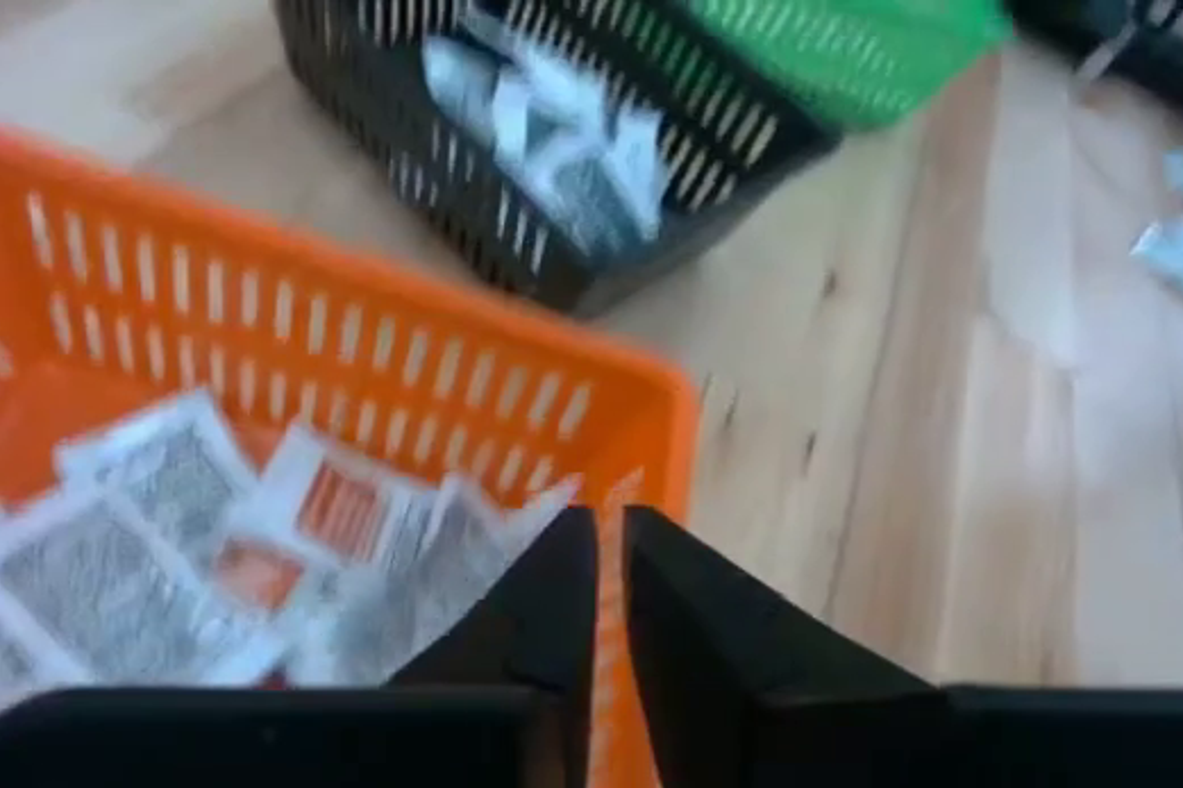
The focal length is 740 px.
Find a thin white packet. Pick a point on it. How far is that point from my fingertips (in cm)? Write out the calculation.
Where the fingertips would meet: at (613, 544), depth ≈ 11.0 cm
Thin white packet: at (164, 453), depth ≈ 16.1 cm
Forward = object depth - fingertip depth = 16.1 - 11.0 = 5.1 cm
Right of the fingertips ≈ -9.4 cm
Down from the fingertips ≈ -1.1 cm
Distance = sqrt(forward^2 + right^2 + down^2) = sqrt(5.1^2 + (-9.4)^2 + (-1.1)^2) = 10.8 cm
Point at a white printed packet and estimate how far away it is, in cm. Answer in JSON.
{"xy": [82, 580], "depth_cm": 14.2}
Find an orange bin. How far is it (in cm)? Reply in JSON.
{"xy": [44, 294], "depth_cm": 15.8}
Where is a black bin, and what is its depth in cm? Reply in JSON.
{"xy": [739, 137], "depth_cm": 24.2}
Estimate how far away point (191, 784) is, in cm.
3.6
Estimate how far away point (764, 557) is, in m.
0.202
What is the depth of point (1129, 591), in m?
0.233
